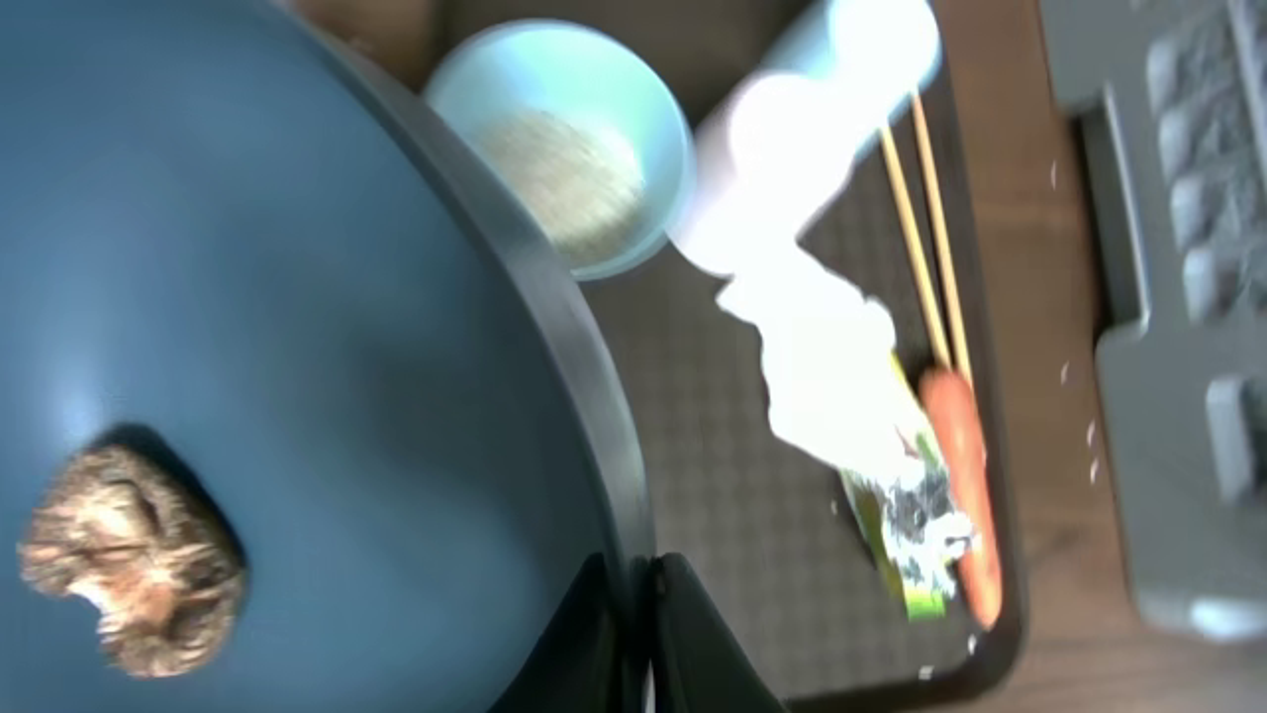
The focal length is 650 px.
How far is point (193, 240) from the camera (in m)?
0.120
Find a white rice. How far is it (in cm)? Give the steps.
Location: (569, 169)
Endpoints: (525, 111), (627, 240)
Size in pixels = sqrt((627 - 525)**2 + (240 - 111)**2) = 164 px
Actual size ~ 8.3 cm
Distance = focal length * actual size / size in pixels = 650 * 8.3 / 164 = 32.9 cm
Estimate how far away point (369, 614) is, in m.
0.130
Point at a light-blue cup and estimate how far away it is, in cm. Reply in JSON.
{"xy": [543, 66], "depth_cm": 30.8}
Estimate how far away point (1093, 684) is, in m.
0.361
